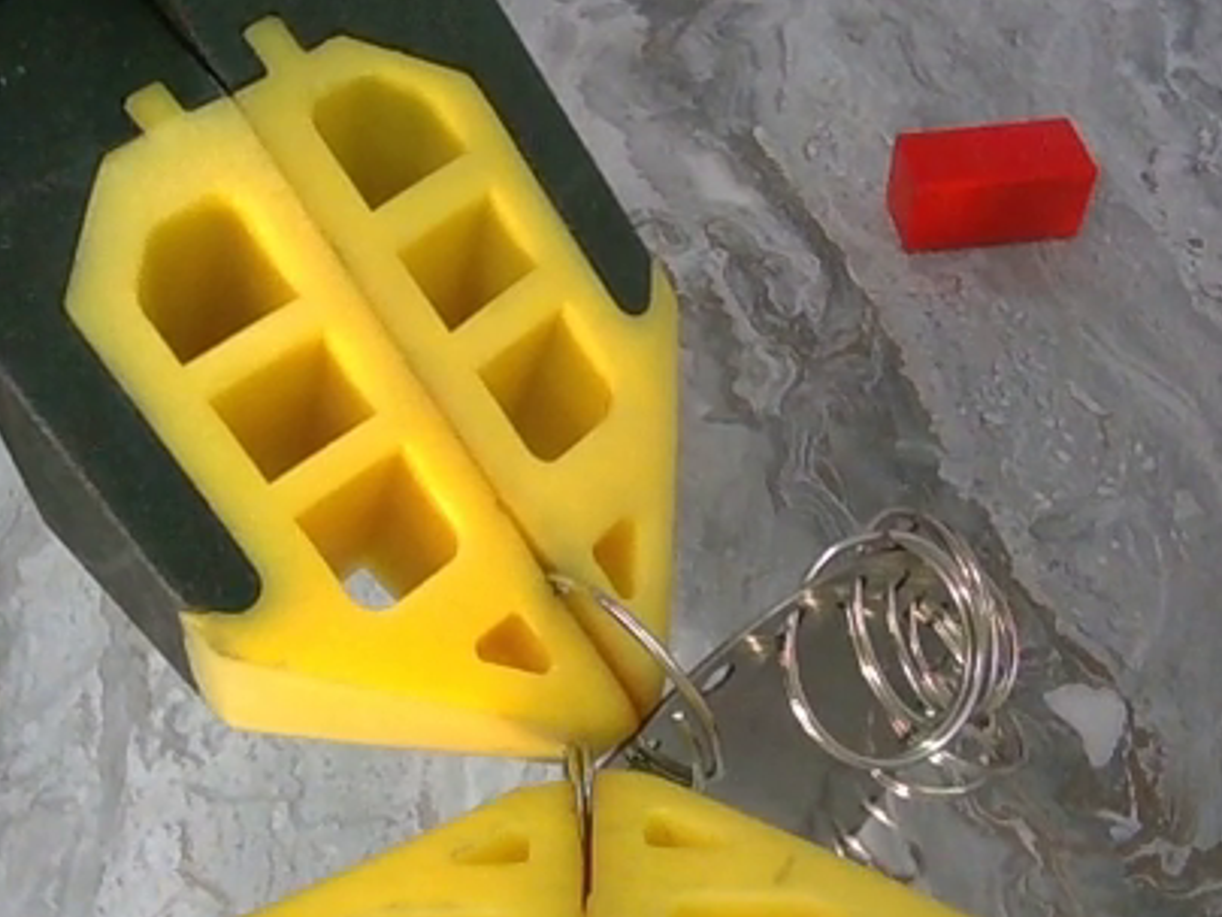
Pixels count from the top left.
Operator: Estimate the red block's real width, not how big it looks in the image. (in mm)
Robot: 39 millimeters
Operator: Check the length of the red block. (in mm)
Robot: 67 millimeters
